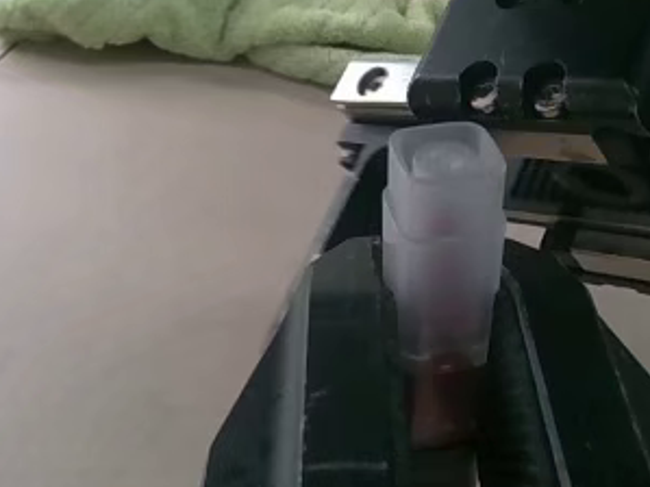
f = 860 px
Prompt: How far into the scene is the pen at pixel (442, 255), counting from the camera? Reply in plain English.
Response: Around 7.6 centimetres.

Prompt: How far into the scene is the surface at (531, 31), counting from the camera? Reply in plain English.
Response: Around 11.2 centimetres.

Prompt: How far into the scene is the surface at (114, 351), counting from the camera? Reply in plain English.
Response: Around 24.9 centimetres.

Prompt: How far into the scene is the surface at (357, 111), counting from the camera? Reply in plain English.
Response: Around 15.5 centimetres.

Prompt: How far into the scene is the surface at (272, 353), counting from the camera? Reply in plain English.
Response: Around 7.4 centimetres.

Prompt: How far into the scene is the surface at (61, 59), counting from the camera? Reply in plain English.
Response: Around 38.1 centimetres.

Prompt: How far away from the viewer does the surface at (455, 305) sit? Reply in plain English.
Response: 7.7 centimetres, roughly.

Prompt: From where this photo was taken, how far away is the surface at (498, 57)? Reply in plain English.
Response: It's about 11.3 centimetres away.

